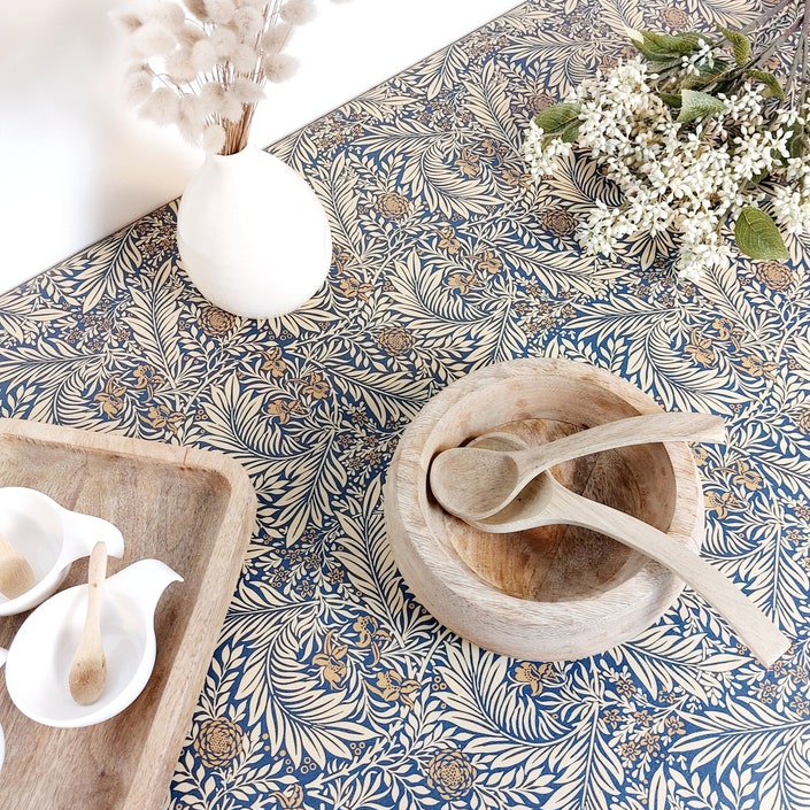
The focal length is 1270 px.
The white ceramic vase seen at (x=253, y=233) less wide than 0.11 m?
No.

Depth reading at the green leaf seen at (x=665, y=45)?
1.29 m.

